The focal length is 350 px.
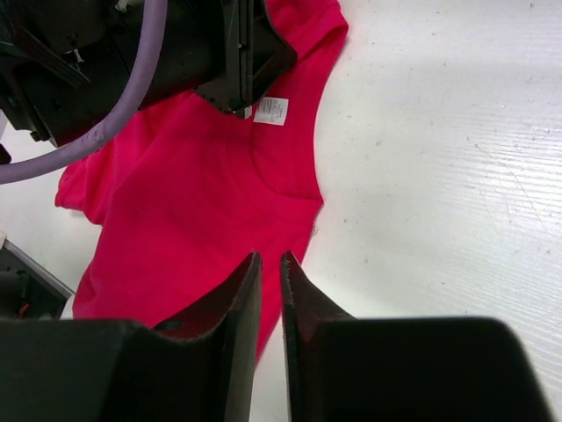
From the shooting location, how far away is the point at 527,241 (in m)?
0.203

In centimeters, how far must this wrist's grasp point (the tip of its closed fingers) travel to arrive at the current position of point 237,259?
14.4

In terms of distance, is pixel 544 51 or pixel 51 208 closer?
pixel 544 51

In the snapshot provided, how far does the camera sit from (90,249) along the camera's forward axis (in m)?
0.410

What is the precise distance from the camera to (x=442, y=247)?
0.225m

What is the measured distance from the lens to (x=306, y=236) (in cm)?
27.0

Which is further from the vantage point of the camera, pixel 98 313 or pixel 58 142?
pixel 98 313

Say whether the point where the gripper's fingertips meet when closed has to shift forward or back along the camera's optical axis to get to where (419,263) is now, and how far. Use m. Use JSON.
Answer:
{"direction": "forward", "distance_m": 0.081}

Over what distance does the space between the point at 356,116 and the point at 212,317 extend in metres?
0.232

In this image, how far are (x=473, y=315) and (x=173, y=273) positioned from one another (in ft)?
0.761

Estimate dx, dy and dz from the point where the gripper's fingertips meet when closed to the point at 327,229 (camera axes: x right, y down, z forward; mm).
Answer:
(39, -7, 118)

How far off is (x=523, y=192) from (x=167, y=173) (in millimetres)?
272

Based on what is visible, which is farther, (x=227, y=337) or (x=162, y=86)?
(x=162, y=86)

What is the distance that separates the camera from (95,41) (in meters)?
0.157

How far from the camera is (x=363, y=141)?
26.7 centimetres

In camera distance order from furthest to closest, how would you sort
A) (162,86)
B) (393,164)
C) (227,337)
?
(393,164) > (162,86) > (227,337)

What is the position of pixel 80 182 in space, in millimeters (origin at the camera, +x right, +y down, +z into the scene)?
(-232, -36, 395)

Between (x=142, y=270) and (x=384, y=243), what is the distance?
0.211 m

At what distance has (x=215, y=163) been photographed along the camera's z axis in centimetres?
31.1

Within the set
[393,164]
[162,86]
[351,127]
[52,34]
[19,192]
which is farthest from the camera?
[19,192]

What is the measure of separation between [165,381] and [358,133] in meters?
0.252

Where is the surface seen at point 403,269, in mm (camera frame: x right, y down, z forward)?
(82, 38, 234)

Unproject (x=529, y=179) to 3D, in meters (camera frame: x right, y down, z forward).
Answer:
(0.150, -0.020, 0.208)

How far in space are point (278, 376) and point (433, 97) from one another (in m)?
0.235

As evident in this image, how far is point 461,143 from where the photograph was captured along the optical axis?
0.761 feet

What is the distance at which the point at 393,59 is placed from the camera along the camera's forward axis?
268 millimetres

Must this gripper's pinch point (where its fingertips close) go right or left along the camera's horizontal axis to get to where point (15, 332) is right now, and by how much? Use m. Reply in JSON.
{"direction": "left", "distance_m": 0.021}
